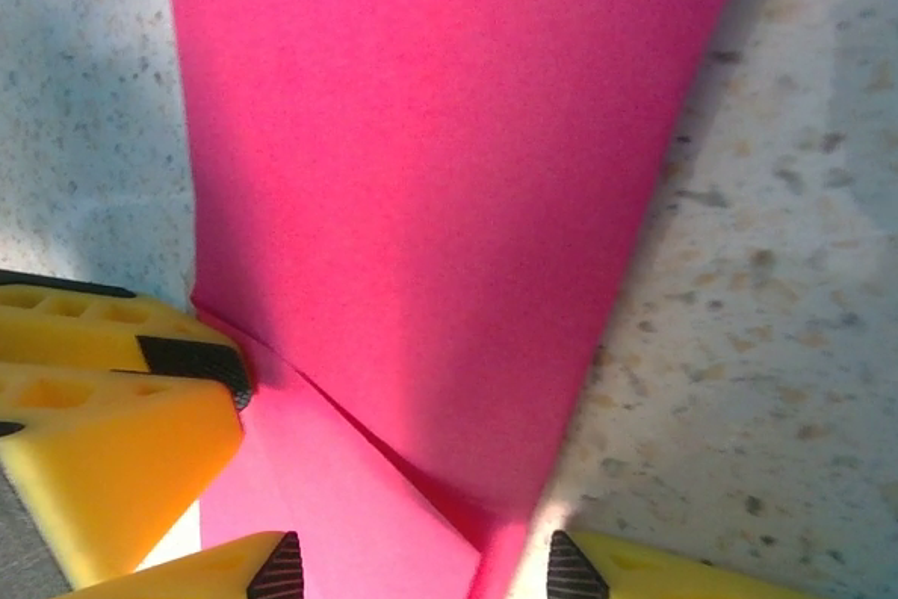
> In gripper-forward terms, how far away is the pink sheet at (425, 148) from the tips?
2.3 centimeters in the pointing direction.
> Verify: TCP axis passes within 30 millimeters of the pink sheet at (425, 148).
no
